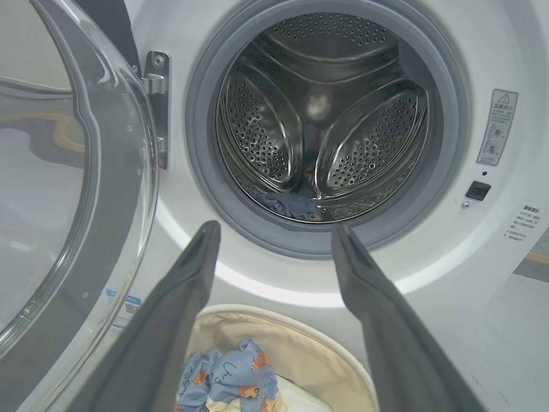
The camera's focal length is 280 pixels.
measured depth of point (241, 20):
27.8 cm.
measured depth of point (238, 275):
43.9 cm.
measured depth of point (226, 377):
35.9 cm.
